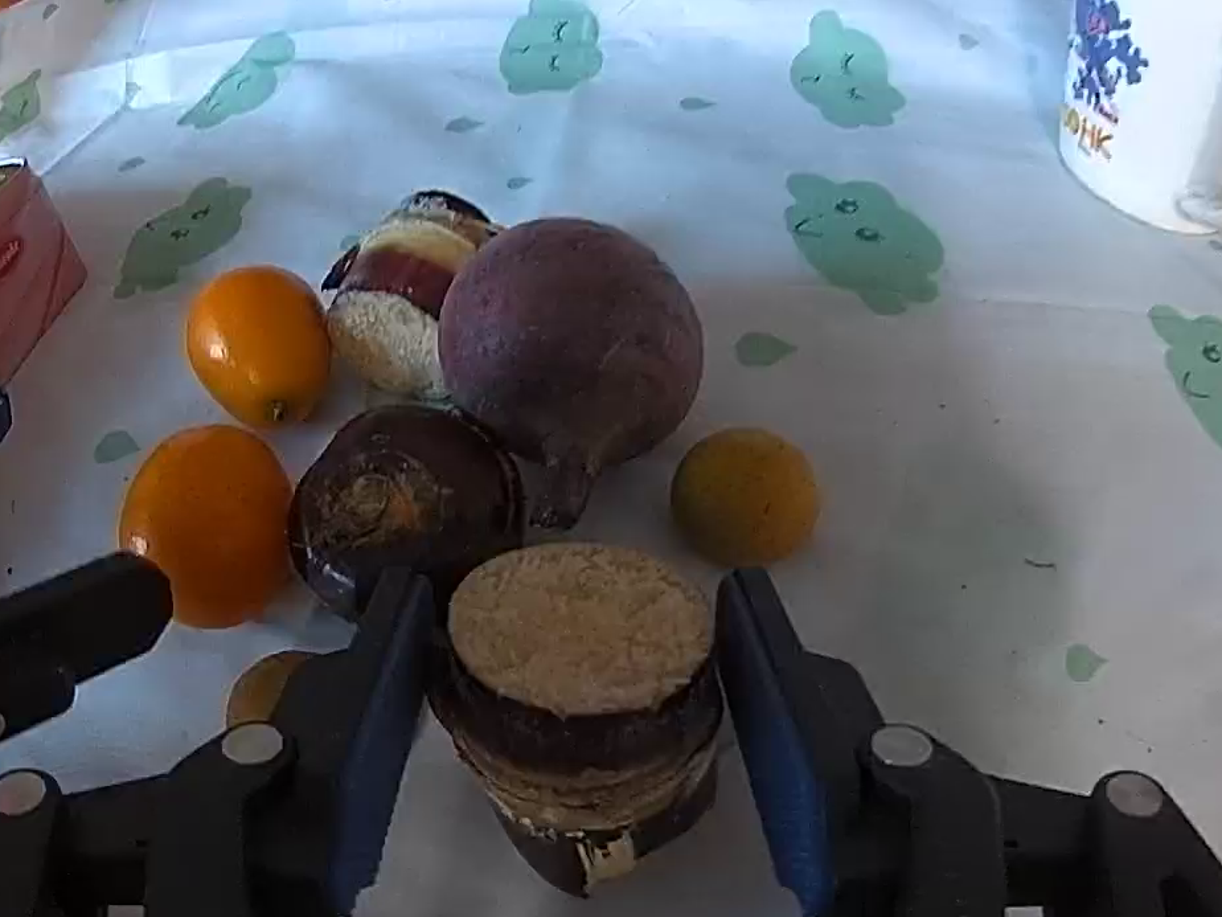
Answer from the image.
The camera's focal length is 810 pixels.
Question: Going from the bottom of the image toward the top, which do you get to later: the large purple globe at x=571, y=349 or the dark round fruit at x=409, y=508? Format: JSON
Answer: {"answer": "the large purple globe"}

Question: A tray lid slides in from the camera's right side. Which is hidden last: the white printed mug at x=1176, y=85 or the small yellow-green fruit at x=746, y=498? Format: JSON
Answer: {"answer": "the small yellow-green fruit"}

Question: If you flipped this picture across its vertical axis, on which side of the dark round fruit at x=409, y=508 would the small yellow-green fruit at x=746, y=498 be: right or left? Format: JSON
Answer: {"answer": "left"}

Question: If someone looks at this photo as it is, which side, right or left, should they search for the dark round fruit at x=409, y=508? Format: JSON
Answer: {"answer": "left"}

Question: If a printer prints this photo starting from its bottom edge, which of the white printed mug at x=1176, y=85 or the large purple globe at x=571, y=349 gets printed first? Format: JSON
Answer: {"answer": "the large purple globe"}

Question: To lose sight of the white printed mug at x=1176, y=85 as quickly as possible by panning, which way should the camera go, right or left? Format: JSON
Answer: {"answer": "left"}

